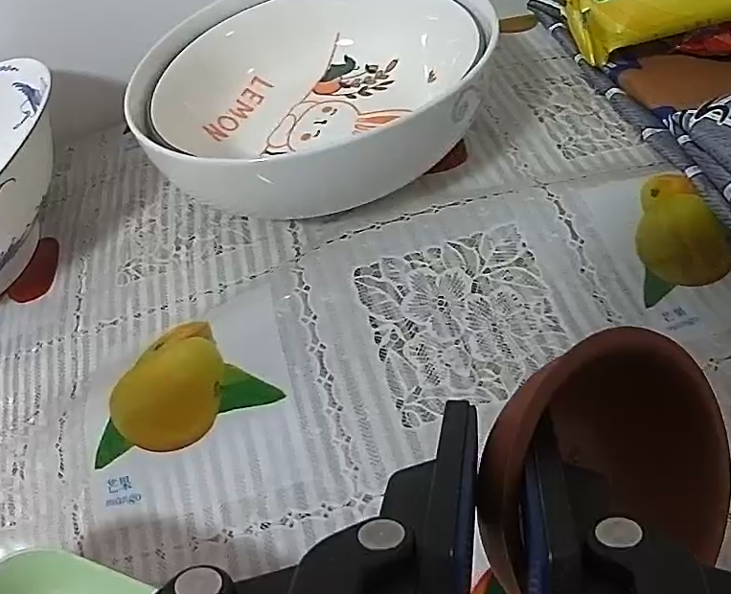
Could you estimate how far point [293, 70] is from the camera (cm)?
I'd say 34.9 centimetres.
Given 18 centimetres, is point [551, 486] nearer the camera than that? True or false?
true
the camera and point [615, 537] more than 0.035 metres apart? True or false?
true
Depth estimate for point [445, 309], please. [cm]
I'd estimate 24.8 centimetres.
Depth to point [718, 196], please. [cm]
Approximately 24.5 centimetres.
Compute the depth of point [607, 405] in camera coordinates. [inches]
Close to 5.0 inches.
